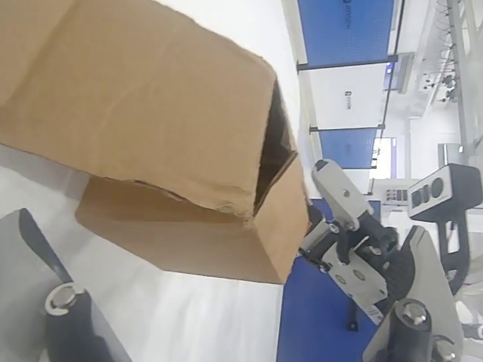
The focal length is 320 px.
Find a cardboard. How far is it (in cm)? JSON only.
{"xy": [67, 66], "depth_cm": 9.6}
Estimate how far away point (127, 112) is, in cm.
9.9
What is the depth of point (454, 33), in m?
5.04
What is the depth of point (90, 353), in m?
0.07
